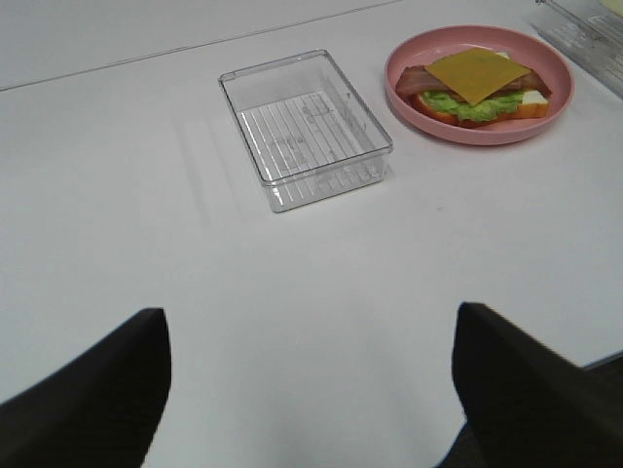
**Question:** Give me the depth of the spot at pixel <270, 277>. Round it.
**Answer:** Depth: 0.43 metres.

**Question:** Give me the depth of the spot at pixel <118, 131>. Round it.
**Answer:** Depth: 0.57 metres.

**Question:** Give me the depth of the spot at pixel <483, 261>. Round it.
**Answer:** Depth: 0.42 metres.

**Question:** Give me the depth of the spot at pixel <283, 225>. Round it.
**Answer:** Depth: 0.46 metres.

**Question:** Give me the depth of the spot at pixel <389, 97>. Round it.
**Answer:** Depth: 0.56 metres.

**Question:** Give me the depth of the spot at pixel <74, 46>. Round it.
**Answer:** Depth: 0.70 metres.

